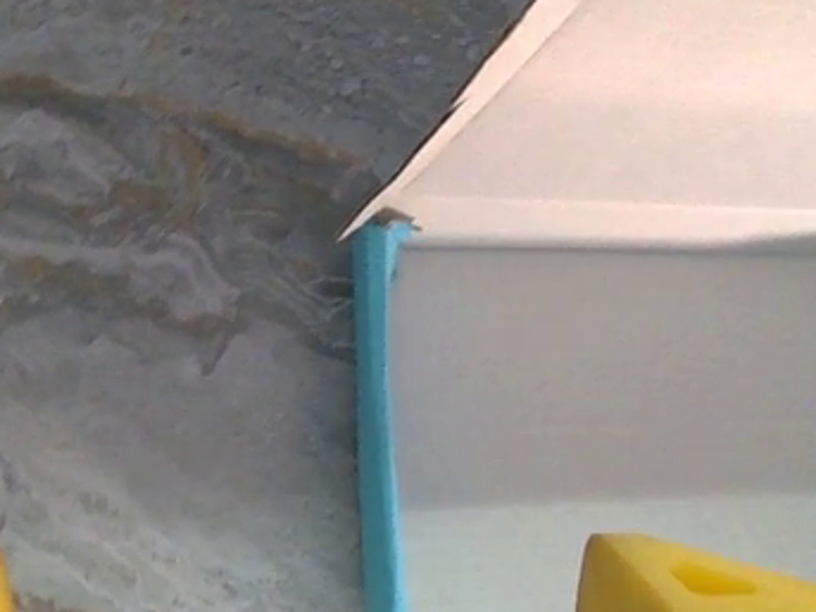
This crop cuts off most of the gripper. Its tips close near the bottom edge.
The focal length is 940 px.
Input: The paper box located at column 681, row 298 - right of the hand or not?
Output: Yes
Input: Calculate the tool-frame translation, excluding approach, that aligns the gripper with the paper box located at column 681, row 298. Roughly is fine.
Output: 0.11 meters to the right / 0.06 meters down
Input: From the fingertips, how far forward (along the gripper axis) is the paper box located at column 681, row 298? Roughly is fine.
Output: Around 0.17 meters
